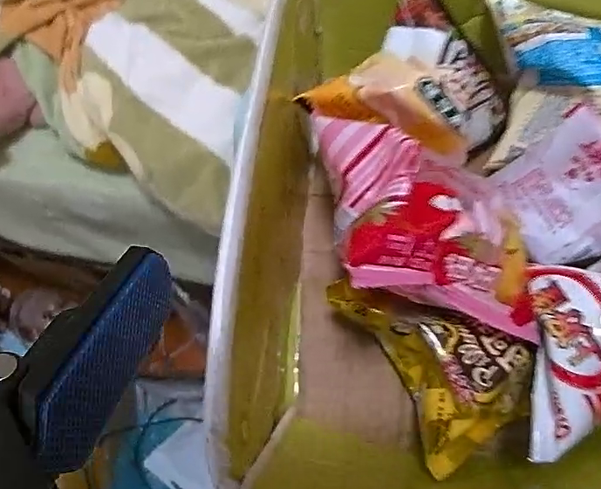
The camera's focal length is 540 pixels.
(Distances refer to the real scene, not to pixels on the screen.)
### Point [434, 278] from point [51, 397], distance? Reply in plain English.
7.5 inches

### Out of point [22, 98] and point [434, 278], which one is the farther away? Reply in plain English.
Point [22, 98] lies farther out.

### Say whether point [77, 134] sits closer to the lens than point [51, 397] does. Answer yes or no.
no

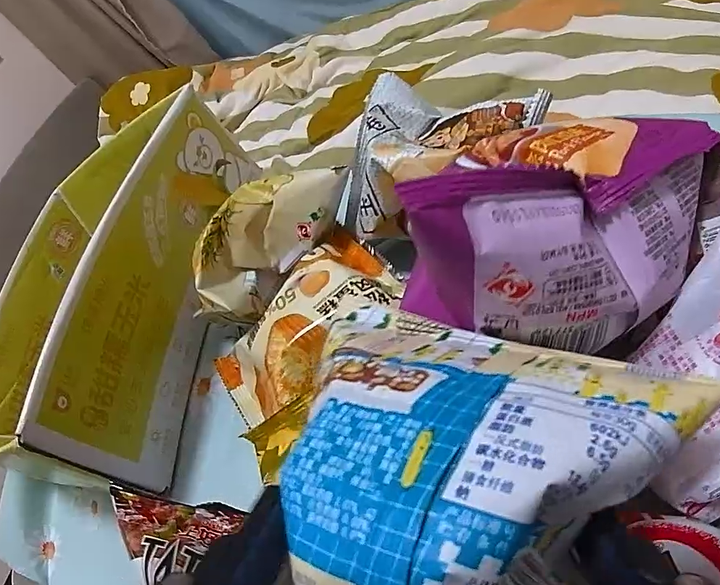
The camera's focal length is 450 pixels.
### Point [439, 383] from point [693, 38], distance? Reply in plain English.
32.1 inches

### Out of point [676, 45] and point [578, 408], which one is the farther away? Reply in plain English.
Point [676, 45] lies farther out.

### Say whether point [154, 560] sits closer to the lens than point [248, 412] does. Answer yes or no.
yes

